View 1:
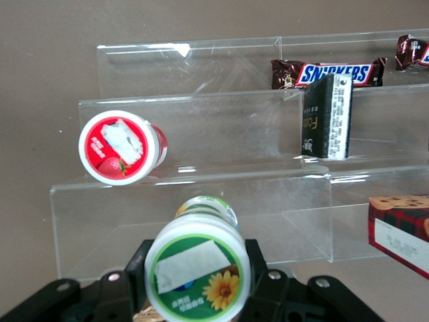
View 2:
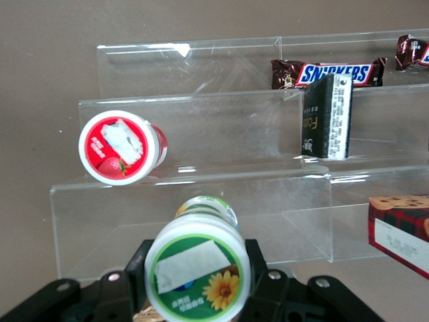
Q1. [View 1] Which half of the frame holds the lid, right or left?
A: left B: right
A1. A

